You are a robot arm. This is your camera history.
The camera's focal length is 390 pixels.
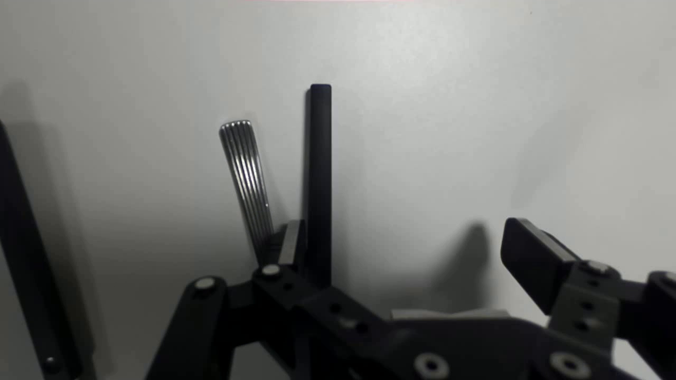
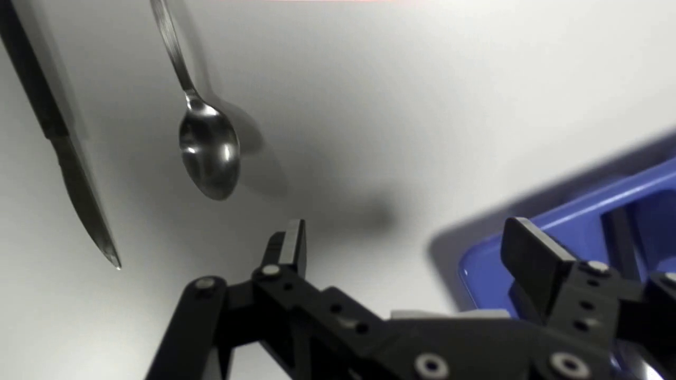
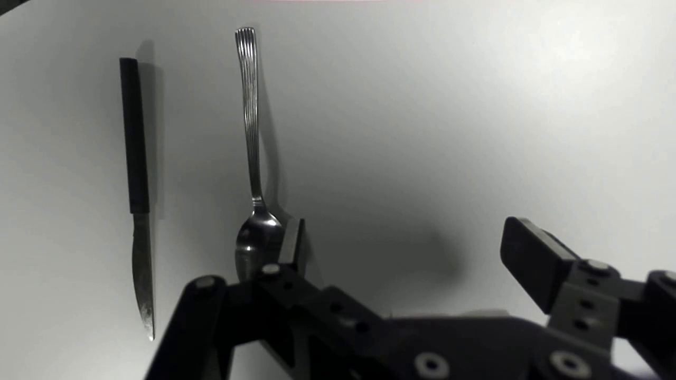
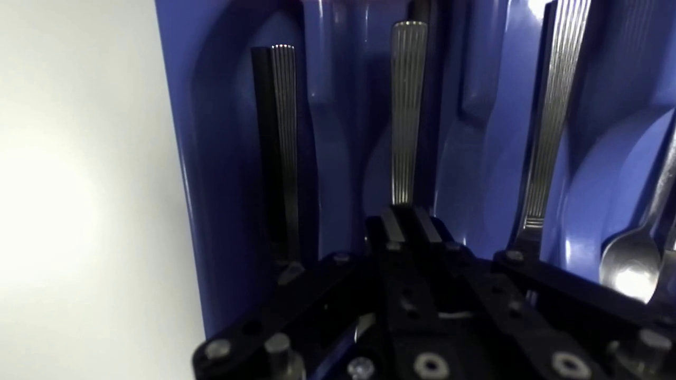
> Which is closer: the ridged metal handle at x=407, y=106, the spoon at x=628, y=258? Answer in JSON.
{"answer": "ridged metal handle"}
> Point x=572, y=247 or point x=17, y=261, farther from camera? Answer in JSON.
{"answer": "point x=17, y=261"}
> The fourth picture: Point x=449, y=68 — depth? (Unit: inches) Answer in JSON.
{"answer_in": 7.1}
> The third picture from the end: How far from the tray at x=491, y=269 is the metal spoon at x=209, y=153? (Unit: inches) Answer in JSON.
{"answer_in": 7.8}
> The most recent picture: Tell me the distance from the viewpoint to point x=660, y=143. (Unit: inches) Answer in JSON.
{"answer_in": 7.4}
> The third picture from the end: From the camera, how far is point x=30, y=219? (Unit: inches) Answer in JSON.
{"answer_in": 11.5}
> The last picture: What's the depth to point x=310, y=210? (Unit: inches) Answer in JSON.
{"answer_in": 9.2}
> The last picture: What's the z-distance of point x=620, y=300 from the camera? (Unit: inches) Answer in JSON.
{"answer_in": 4.0}
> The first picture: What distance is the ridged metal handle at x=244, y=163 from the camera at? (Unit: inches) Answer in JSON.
{"answer_in": 6.6}
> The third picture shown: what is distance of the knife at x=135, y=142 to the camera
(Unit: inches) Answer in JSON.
{"answer_in": 10.9}
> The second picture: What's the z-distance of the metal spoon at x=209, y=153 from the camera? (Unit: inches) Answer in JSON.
{"answer_in": 10.1}
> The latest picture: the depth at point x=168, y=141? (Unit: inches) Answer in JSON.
{"answer_in": 9.6}
